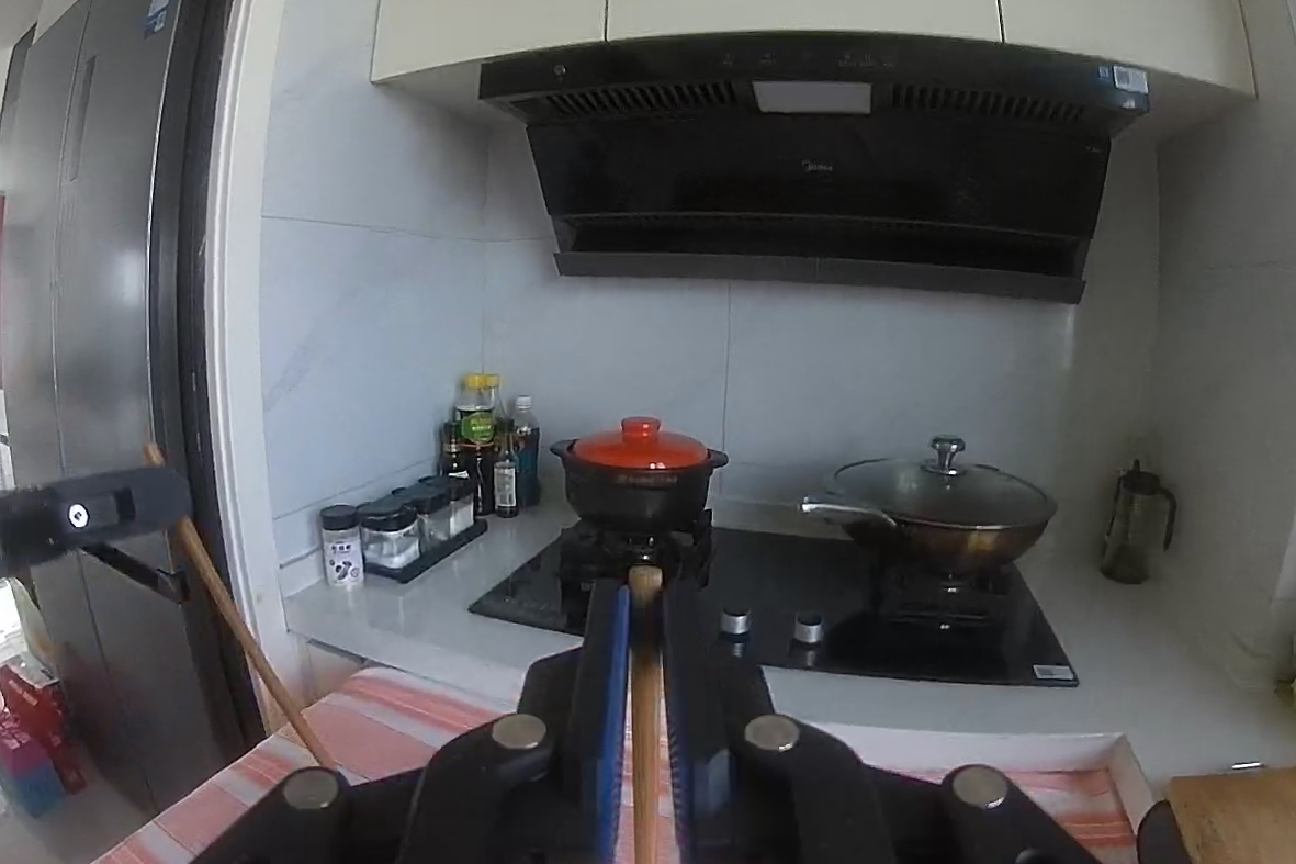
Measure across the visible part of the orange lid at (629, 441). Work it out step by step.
True size ≈ 17.6 cm
Edge pixels: (581, 438), (706, 447)
Size in the image = √((706 - 581)² + (447 - 438)²) = 125 px
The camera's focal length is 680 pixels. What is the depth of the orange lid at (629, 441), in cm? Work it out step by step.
Depth = focal length · true size / size in the image = 680 · 17.6 / 125 = 95.7 cm
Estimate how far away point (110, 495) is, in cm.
14.0
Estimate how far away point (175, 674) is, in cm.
85.0
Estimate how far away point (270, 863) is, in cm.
5.2
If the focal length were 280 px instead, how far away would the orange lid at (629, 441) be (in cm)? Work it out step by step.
Depth = focal length · true size / size in the image = 280 · 17.6 / 125 = 39.4 cm
